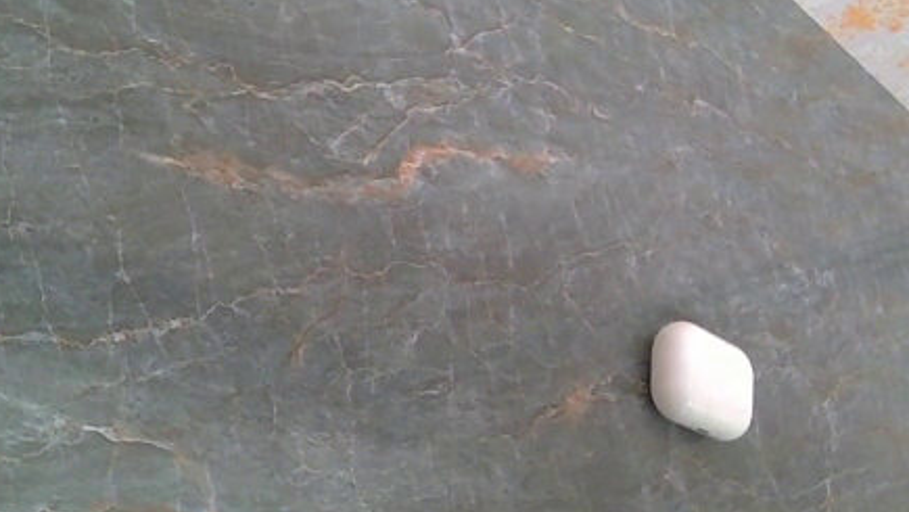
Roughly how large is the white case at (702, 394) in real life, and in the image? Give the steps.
Actual span ≈ 4.6 cm
Edges: (702, 327), (702, 433)
Span in the image = 433 − 327 = 106 px
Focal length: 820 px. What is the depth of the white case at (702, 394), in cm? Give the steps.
Depth = focal length × actual span / span in the image = 820 × 4.6 / 106 = 35.6 cm
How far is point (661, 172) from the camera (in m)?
0.41
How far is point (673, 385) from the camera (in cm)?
34.6
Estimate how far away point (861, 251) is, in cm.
54.1
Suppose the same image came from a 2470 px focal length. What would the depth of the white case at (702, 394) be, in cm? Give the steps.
Depth = focal length × actual span / span in the image = 2470 × 4.6 / 106 = 107.2 cm
